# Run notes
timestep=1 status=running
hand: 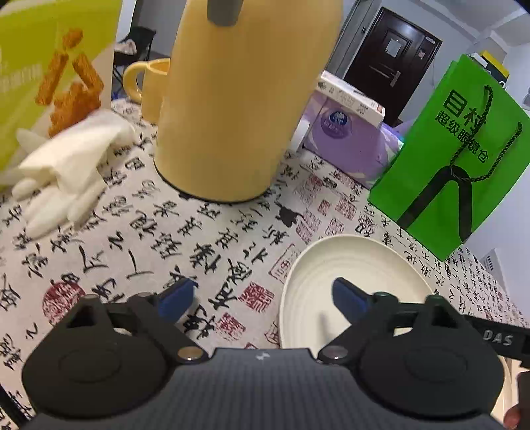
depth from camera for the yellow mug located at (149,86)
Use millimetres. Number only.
274
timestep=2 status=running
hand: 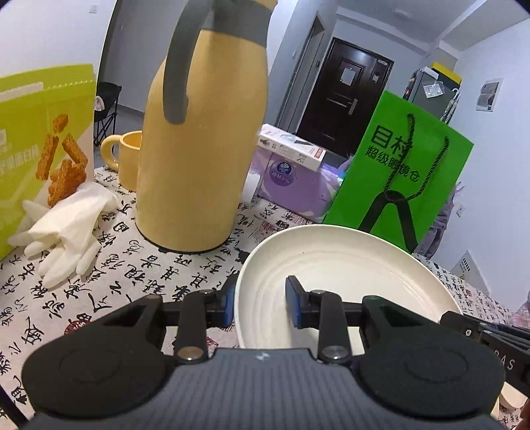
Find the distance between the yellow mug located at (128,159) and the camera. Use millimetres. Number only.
344
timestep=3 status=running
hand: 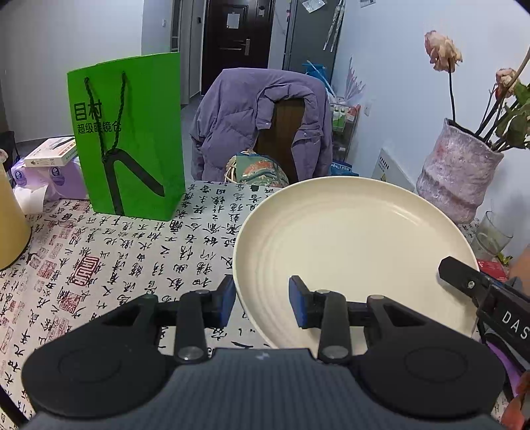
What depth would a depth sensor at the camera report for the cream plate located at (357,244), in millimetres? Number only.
207
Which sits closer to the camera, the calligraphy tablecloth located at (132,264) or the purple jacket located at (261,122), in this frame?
calligraphy tablecloth
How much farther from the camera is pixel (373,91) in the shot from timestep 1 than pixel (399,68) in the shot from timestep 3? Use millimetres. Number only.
2722
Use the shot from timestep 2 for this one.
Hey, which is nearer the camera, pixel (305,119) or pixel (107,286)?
pixel (107,286)
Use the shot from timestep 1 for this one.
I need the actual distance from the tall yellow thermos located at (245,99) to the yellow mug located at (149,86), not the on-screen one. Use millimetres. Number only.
194
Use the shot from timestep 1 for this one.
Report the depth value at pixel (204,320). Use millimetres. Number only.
164
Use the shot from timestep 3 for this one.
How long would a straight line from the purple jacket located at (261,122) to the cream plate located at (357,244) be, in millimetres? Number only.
869
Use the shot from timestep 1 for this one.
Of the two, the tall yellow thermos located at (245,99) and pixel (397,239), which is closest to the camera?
tall yellow thermos located at (245,99)
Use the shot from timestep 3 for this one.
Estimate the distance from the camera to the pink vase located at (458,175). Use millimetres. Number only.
305
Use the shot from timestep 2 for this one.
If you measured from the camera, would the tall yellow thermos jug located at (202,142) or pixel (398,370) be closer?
pixel (398,370)
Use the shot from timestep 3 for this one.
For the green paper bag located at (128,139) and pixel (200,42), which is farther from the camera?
pixel (200,42)
